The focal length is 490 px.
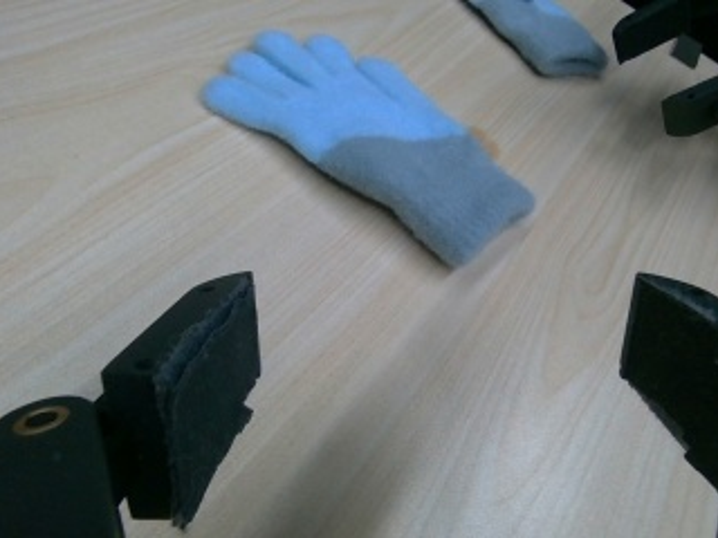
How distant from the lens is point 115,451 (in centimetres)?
6.7

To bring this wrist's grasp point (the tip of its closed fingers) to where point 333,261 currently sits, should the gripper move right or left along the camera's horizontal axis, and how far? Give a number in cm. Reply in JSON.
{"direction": "left", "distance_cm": 2.8}

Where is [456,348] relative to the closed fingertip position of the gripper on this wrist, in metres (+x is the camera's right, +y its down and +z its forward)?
(0.013, 0.019, 0.048)

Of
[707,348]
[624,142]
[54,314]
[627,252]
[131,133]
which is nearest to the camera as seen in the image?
[707,348]

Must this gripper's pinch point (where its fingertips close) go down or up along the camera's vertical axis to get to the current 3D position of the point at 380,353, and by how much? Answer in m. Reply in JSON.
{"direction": "down", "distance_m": 0.019}

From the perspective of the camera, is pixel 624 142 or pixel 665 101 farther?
pixel 624 142

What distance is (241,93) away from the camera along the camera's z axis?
19.2 cm

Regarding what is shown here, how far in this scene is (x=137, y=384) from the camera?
64 mm

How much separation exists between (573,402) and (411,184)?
93 mm

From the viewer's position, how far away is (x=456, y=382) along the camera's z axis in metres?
0.153

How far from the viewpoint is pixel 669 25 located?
0.826ft

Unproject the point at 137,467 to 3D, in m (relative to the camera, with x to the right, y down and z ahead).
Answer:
(-0.029, 0.027, 0.067)

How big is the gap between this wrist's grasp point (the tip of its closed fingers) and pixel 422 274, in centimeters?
6.1

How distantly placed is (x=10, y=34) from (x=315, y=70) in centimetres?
11.1

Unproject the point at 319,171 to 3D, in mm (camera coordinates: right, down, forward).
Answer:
(-15, -37, 189)

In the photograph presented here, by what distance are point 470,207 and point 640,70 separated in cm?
23.0

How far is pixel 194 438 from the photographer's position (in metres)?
0.071

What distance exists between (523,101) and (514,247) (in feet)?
0.341

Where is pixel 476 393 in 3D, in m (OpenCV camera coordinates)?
(0.038, 0.040, 0.153)

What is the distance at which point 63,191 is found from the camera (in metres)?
0.159

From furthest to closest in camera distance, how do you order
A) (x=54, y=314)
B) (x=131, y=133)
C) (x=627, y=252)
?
(x=627, y=252)
(x=131, y=133)
(x=54, y=314)

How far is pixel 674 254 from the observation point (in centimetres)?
21.4

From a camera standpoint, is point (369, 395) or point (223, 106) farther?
point (223, 106)

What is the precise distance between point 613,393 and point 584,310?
3.3 cm

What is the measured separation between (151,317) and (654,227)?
0.712 ft

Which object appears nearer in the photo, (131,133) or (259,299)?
(259,299)

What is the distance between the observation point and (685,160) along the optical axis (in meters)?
0.263
